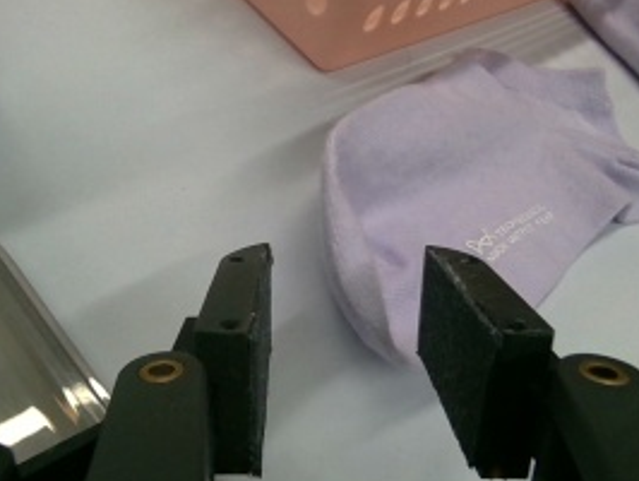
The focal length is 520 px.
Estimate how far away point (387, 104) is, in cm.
14.9
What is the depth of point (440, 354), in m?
0.094
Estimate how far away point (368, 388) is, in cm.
13.0
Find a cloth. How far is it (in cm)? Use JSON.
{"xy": [484, 167], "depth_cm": 17.6}
